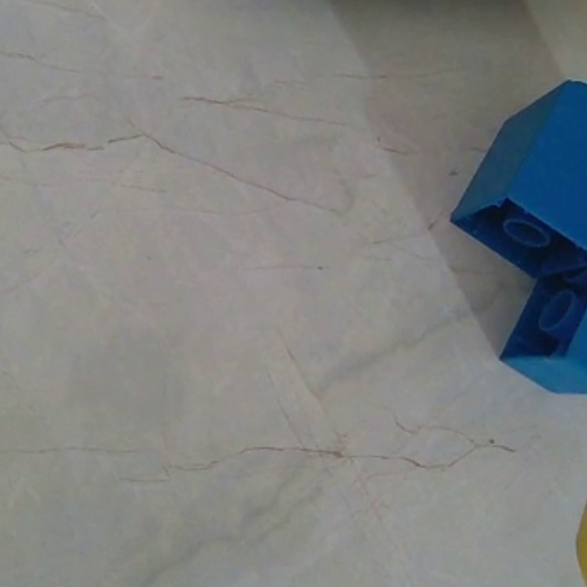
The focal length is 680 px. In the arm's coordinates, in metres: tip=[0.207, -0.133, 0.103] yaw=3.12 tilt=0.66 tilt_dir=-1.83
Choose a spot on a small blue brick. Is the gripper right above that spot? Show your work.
Small blue brick: pixel (551, 194)
Going straight down, the gripper lands at: (175, 462)
Error right in the image ≈ 0.091 m
Error up in the image ≈ 0.067 m
Image right, in the arm's axes = (cos(yaw), sin(yaw)) = (cos(3.12), sin(3.12)) = (-1.000, 0.022)
Image up, in the arm's axes = (-sin(yaw), cos(yaw)) = (-0.022, -1.000)
Move = error right × image right + error up × image up = 0.091 × (-1.000, 0.022) + 0.067 × (-0.022, -1.000) = (-0.092, -0.065) m
Goal = tip + move = (0.207, -0.133) + (-0.092, -0.065) = (0.115, -0.198) m
Length of the move = √((-0.092)² + (-0.065)²) = 0.113 m
Lined up (within 0.02 m)? 0.113 ≥ 0.02, so no
